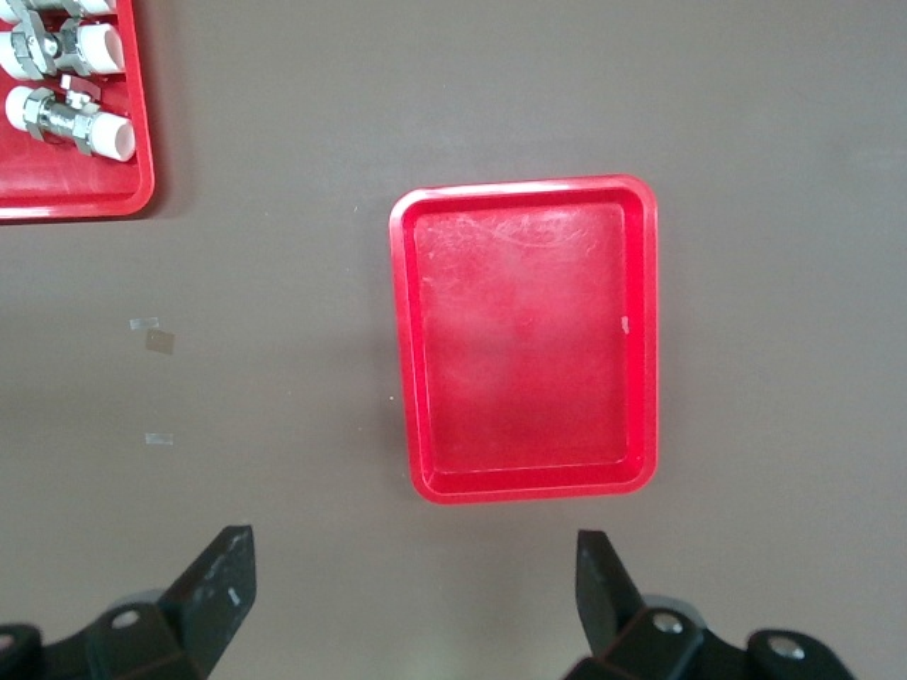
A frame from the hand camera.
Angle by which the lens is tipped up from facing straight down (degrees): 10
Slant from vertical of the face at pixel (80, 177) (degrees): 89
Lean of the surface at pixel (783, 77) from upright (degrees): 90
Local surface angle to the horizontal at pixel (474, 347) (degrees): 0
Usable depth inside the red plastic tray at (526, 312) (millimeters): 25
